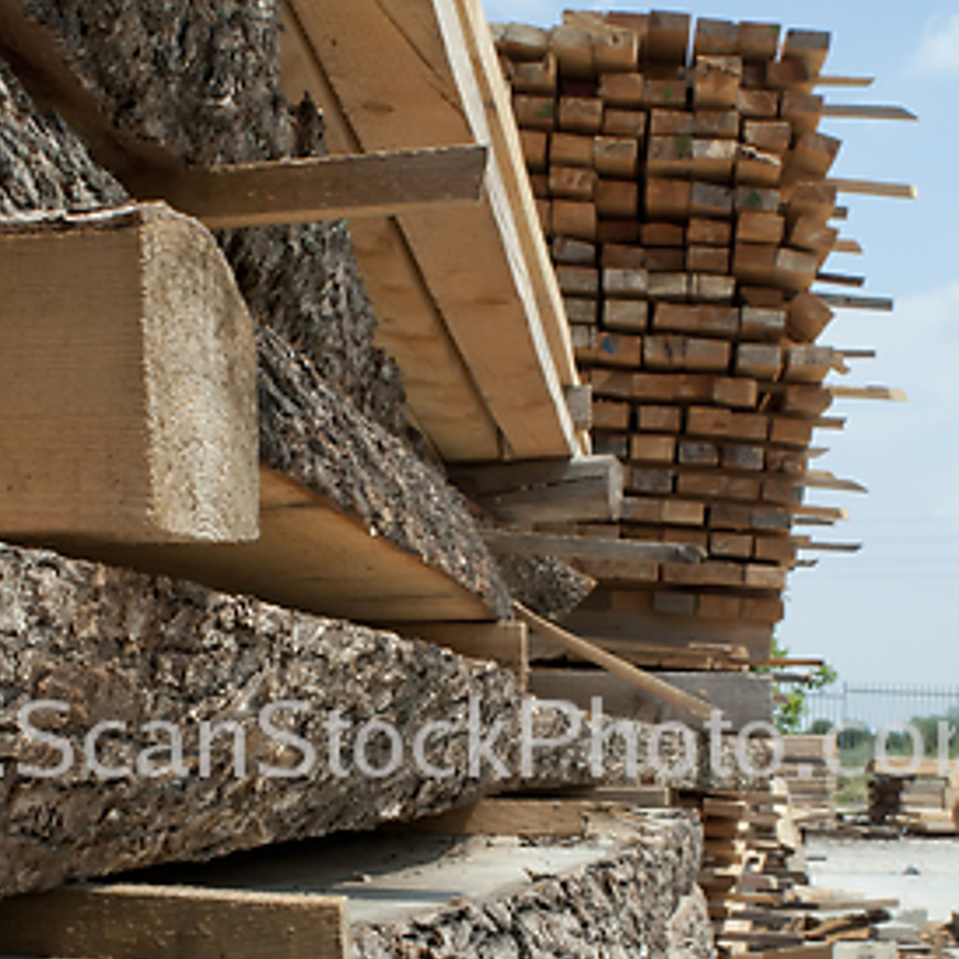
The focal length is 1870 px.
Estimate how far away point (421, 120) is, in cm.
169.5
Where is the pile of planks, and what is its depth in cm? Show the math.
Location: (694, 292)
Edge pixels: (666, 19), (750, 656)
Apparent size = sqrt((750 - 666)^2 + (656 - 19)^2) = 643 px
Real size: about 130.0 cm
Distance from the camera = focal length * real size / apparent size = 1870 * 130.0 / 643 = 378.1 cm
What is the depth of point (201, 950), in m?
1.287
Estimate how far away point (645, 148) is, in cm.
377.1
